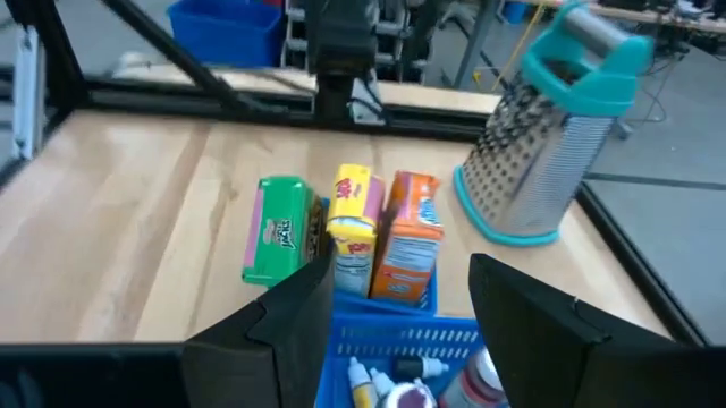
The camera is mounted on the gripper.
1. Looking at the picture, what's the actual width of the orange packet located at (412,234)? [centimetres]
Looks like 4.5 centimeters.
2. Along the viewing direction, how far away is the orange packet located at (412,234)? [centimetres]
It's 26.5 centimeters away.
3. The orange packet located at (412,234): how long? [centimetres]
That's around 10.8 centimeters.
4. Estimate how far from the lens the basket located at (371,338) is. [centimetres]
Its depth is about 30.4 centimeters.
